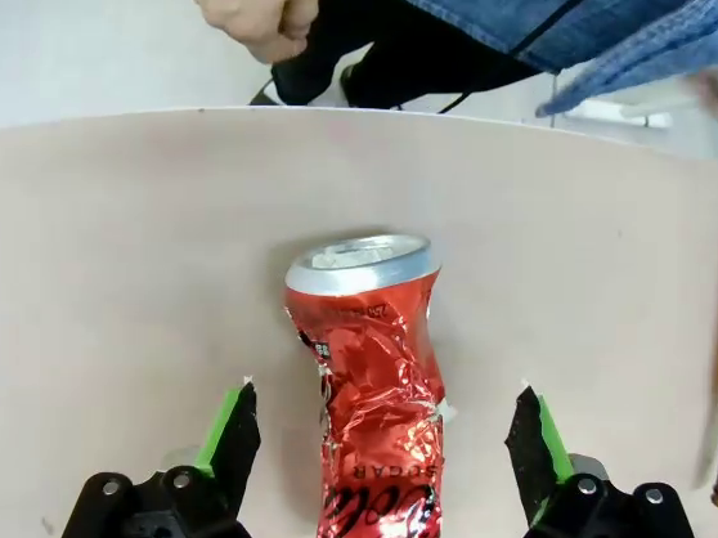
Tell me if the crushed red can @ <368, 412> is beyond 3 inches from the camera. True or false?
true

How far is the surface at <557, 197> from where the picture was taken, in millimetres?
approximately 197 millimetres

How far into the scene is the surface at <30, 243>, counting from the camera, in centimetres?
approximately 14.6 centimetres

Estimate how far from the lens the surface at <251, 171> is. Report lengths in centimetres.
approximately 16.5 centimetres

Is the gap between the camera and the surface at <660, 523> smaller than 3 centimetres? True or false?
false

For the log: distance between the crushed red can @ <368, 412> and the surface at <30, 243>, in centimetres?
approximately 13.9 centimetres

